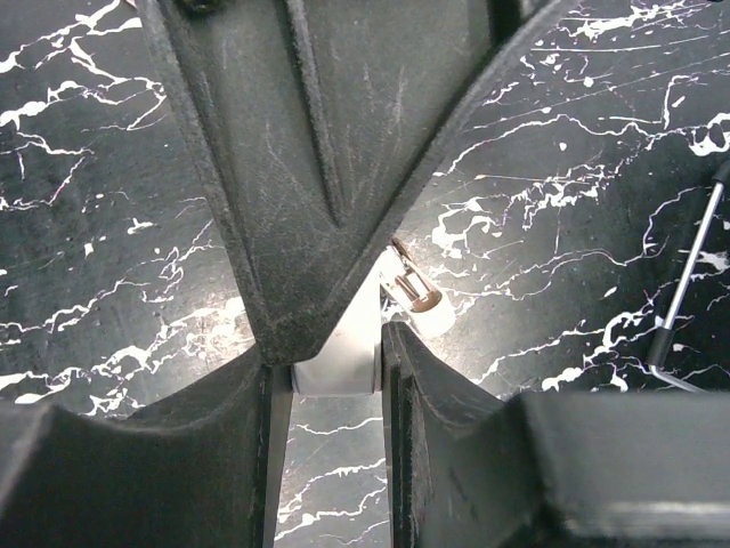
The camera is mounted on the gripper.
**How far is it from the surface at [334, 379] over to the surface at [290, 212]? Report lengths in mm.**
I get 59 millimetres.

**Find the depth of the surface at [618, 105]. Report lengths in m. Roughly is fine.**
Approximately 0.30 metres.

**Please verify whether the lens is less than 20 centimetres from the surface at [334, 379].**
Yes

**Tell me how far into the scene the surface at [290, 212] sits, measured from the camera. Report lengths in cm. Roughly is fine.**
Close to 9 centimetres.

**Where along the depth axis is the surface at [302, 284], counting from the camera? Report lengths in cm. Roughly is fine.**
Approximately 9 centimetres.

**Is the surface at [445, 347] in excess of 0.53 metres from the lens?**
No

